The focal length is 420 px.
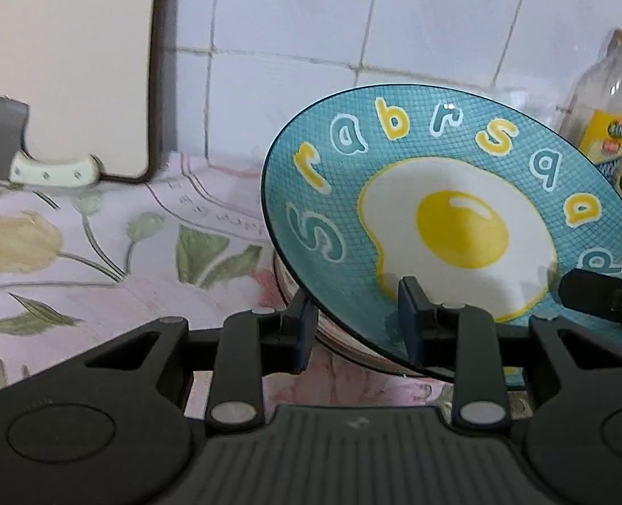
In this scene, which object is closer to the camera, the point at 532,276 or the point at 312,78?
the point at 532,276

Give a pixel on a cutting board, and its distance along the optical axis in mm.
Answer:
(61, 10), 305 mm

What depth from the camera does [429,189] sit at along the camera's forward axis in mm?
217

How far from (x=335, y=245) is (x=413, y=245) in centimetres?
3.9

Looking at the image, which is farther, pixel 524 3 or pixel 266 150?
pixel 266 150

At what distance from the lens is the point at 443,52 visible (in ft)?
1.249

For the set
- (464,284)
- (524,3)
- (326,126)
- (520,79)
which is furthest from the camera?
(520,79)

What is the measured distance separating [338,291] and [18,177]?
15.76 inches

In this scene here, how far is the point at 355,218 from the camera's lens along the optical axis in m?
0.198

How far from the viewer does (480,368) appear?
76mm

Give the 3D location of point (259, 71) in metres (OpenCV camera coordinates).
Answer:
(-0.055, -0.179, 0.399)

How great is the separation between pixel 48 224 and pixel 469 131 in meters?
0.367

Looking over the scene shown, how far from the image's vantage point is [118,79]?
0.350 meters

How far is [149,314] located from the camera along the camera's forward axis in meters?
0.307

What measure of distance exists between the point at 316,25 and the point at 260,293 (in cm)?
25.3

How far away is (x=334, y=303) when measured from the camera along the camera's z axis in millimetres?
144

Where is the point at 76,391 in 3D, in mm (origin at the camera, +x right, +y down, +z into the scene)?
(-43, 26, 66)

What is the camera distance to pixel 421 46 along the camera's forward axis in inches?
14.87
